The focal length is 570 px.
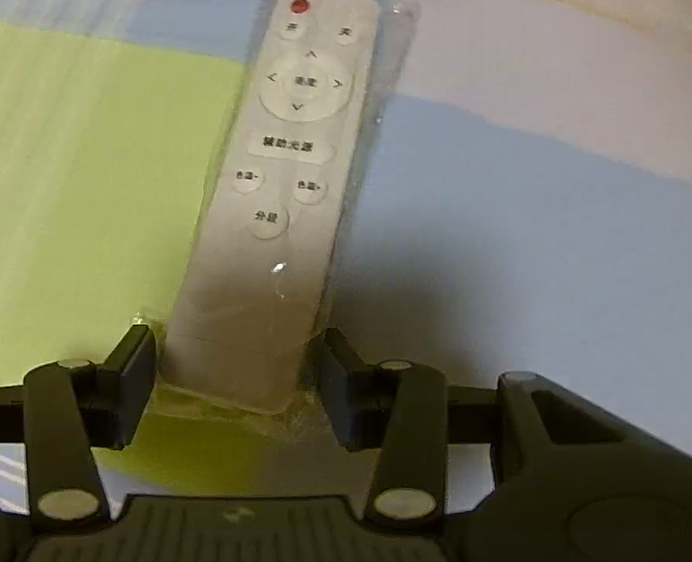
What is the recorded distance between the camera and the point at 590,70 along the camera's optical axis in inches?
8.37

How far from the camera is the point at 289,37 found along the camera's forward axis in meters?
0.174

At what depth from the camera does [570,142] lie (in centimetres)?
20.4

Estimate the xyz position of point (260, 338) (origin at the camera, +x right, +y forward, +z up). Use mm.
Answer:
(-23, 154, -16)

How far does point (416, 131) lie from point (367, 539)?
16.0cm

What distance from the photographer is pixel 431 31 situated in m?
0.208

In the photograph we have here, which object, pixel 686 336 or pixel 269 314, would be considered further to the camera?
pixel 686 336

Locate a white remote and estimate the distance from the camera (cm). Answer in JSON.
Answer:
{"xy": [288, 180], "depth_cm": 16.3}

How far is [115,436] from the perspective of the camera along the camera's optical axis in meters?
0.099

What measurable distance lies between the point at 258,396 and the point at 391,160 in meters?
0.093

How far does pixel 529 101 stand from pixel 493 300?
0.078 metres

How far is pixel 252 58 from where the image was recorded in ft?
0.649

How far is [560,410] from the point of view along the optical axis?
0.092 m

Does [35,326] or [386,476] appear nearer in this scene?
[386,476]

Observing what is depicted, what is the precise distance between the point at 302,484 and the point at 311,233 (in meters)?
0.078

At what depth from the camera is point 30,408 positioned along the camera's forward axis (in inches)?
3.11

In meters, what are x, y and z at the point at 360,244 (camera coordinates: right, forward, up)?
(0.005, 0.188, 0.012)

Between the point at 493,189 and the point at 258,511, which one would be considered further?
the point at 493,189
